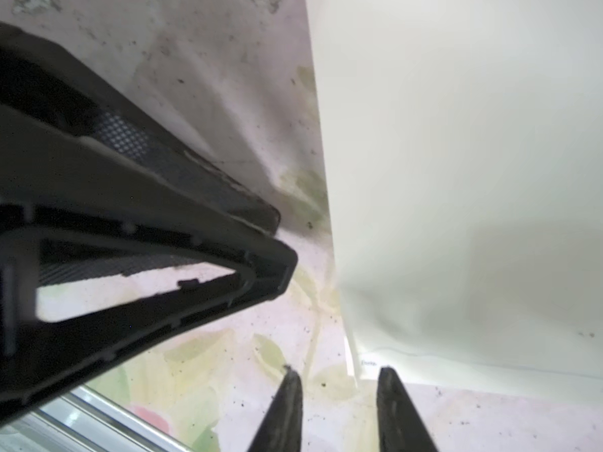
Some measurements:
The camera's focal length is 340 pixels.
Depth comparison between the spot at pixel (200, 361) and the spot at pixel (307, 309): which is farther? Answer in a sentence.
The spot at pixel (200, 361) sits farther back.
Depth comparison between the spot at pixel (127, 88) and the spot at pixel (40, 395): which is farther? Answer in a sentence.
The spot at pixel (127, 88) sits farther back.
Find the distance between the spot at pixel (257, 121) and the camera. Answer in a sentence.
The camera is 0.110 m from the spot at pixel (257, 121).
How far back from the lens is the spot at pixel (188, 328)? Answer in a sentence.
It's 0.099 m away.
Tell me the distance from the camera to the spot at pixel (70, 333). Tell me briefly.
Maybe 0.091 m.
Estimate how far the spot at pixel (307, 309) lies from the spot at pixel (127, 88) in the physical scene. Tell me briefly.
About 0.098 m, straight-line.
